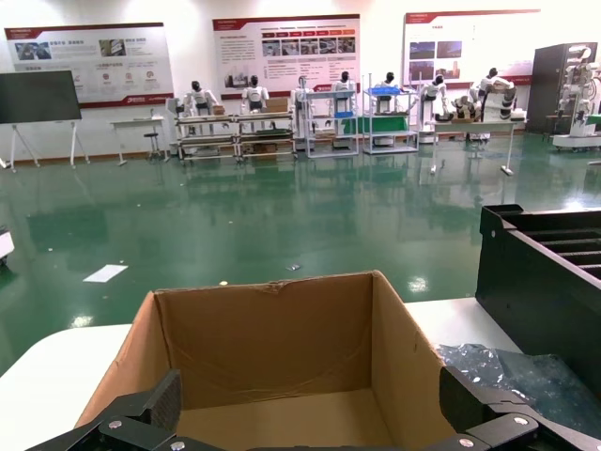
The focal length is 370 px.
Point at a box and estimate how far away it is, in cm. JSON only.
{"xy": [322, 361], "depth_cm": 42.8}
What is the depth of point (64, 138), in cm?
627.2
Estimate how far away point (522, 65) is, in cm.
644.5
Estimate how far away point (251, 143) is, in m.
6.26
